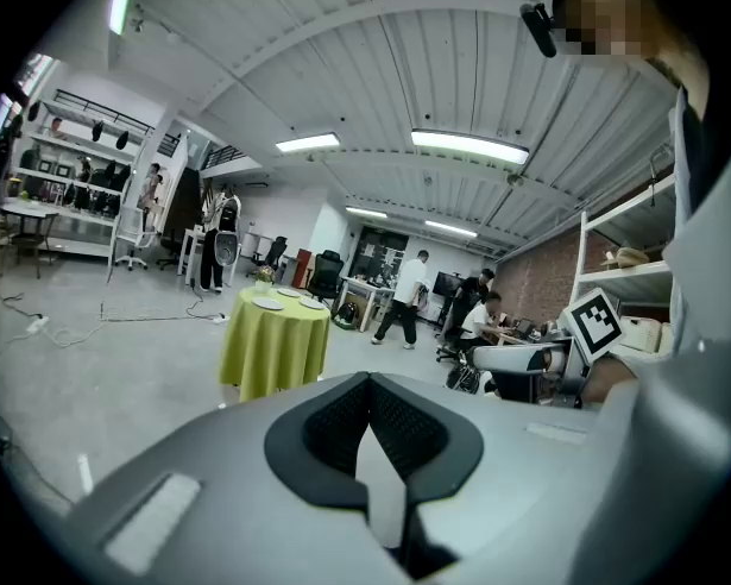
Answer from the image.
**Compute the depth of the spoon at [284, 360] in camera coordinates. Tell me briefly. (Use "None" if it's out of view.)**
None

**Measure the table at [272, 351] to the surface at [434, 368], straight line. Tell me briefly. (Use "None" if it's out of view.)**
distance from the table at [272, 351] to the surface at [434, 368] is roughly 2.2 m

